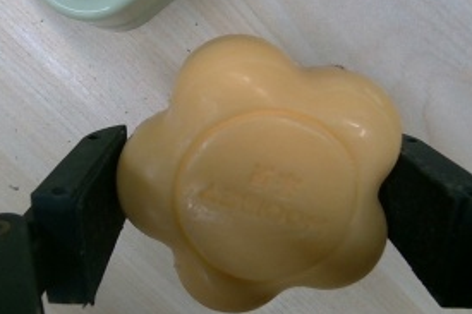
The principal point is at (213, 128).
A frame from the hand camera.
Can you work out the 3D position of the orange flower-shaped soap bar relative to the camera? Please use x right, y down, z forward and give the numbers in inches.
(0.3, 0.3, 2.8)

